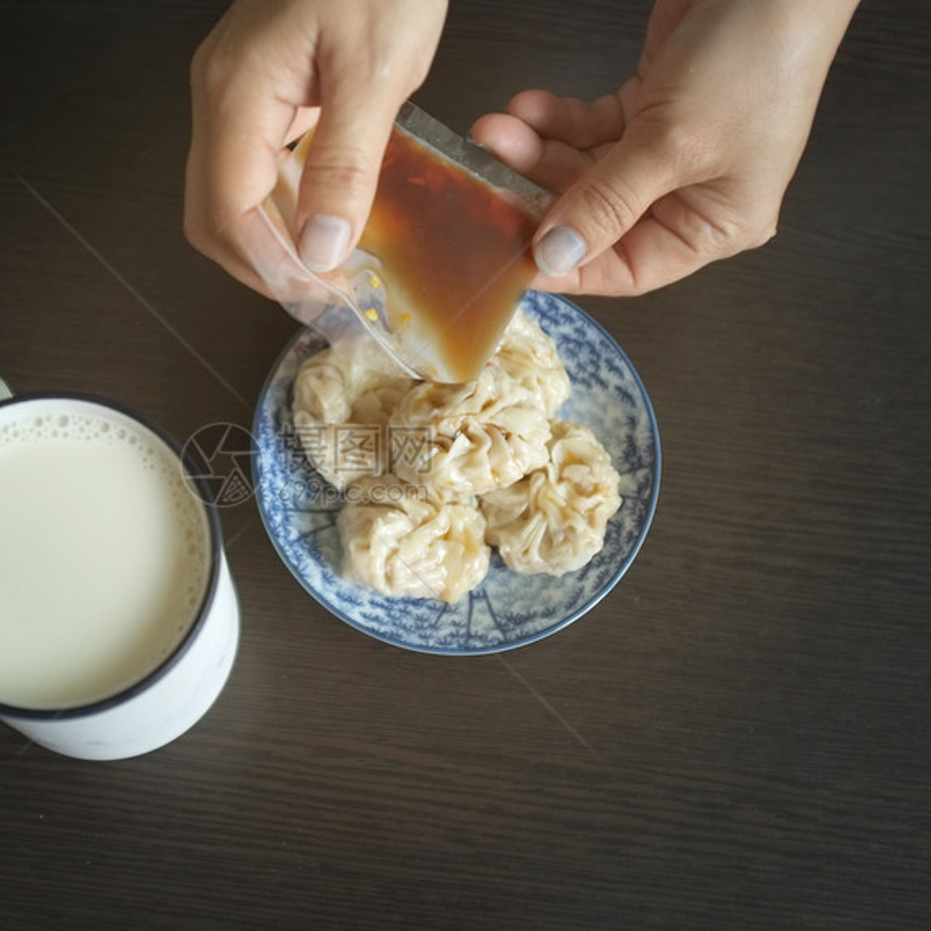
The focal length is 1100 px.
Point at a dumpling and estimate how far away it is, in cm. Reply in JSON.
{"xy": [556, 506], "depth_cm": 38.2}
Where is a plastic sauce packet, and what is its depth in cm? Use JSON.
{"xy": [414, 256], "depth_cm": 35.9}
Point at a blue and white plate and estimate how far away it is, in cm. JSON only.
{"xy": [503, 589], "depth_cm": 39.4}
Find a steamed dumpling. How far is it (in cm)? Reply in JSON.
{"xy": [470, 434], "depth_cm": 37.7}
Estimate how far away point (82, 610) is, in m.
0.321
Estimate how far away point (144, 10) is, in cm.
45.0
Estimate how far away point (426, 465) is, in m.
0.380
